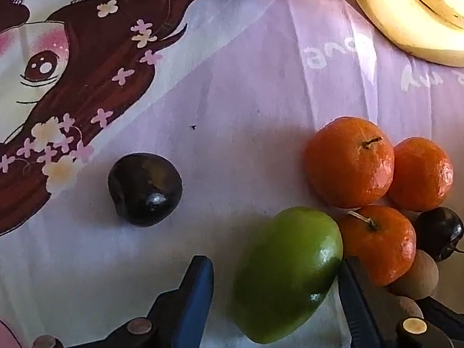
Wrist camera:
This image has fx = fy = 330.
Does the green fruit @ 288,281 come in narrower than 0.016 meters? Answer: nope
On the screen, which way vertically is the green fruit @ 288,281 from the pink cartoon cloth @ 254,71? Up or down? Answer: down
